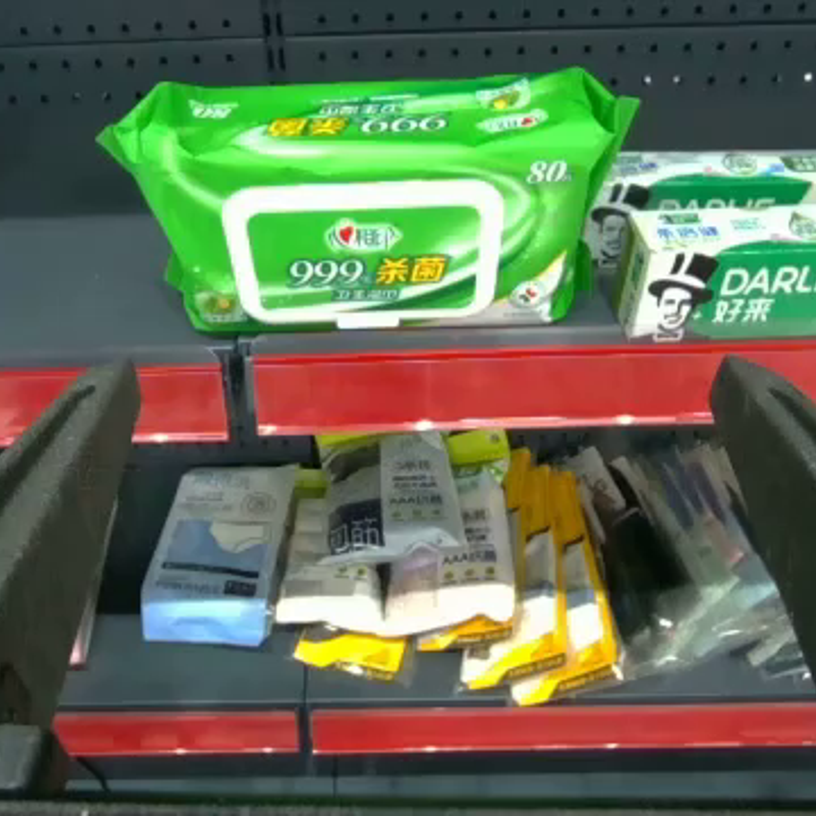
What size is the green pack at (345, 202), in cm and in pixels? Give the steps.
Physical span ≈ 18.5 cm
Opposite edges: (153, 209), (592, 194)
Span in pixels = sqrt((592 - 153)^2 + (209 - 194)^2) = 439 px
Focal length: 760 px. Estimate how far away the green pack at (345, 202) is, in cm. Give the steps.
Distance from the camera = focal length * physical span / span in pixels = 760 * 18.5 / 439 = 32.0 cm
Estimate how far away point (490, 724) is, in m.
0.67
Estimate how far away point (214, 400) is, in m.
0.38
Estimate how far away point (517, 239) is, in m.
0.33
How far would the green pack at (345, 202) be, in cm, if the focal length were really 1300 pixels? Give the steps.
Distance from the camera = focal length * physical span / span in pixels = 1300 * 18.5 / 439 = 54.8 cm
